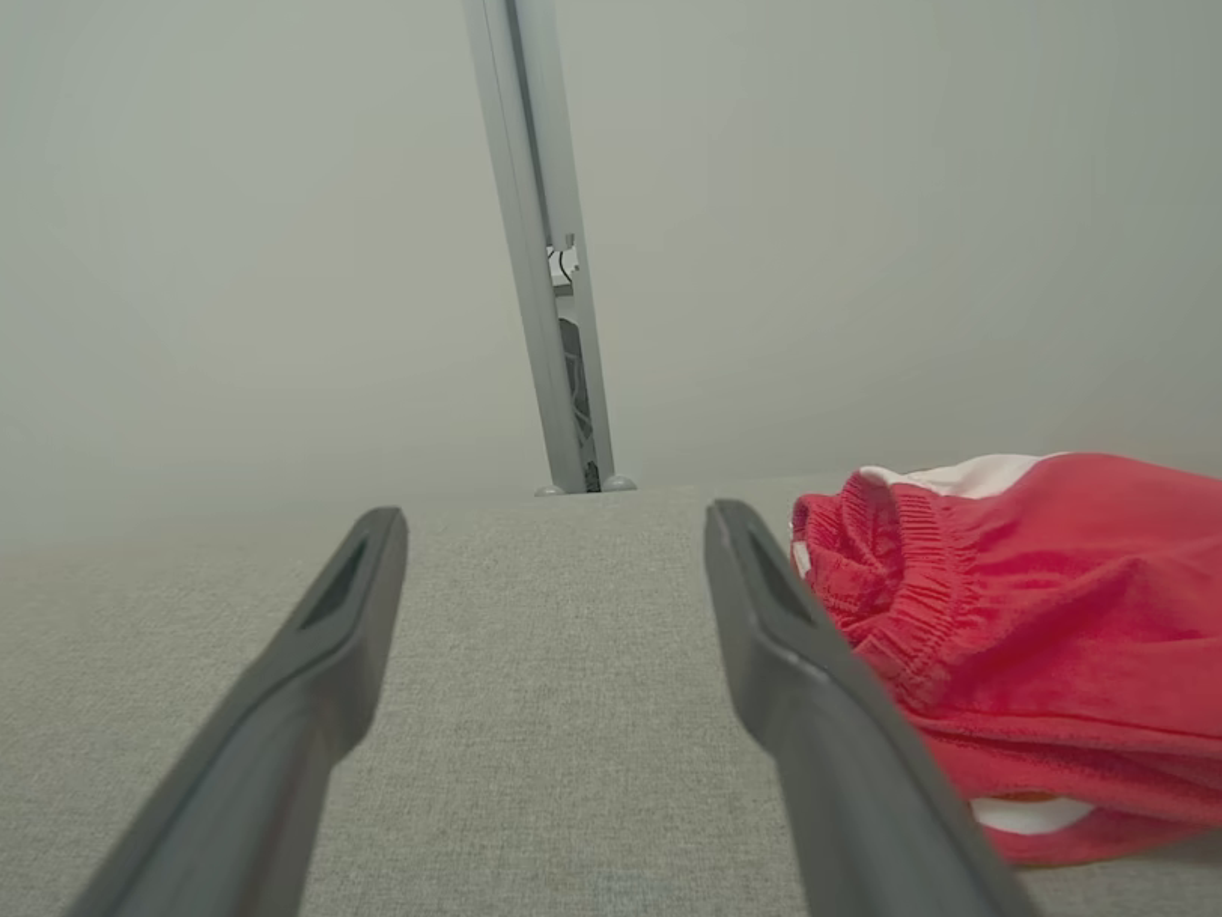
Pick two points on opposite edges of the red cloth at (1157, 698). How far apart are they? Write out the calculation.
True size ≈ 12.1 cm
Edge pixels: (1142, 465), (1167, 840)
Apparent size = √((1167 − 1142)² + (840 − 465)²) = 376 px
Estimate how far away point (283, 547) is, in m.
0.485
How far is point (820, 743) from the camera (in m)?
0.070
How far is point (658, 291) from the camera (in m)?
0.713
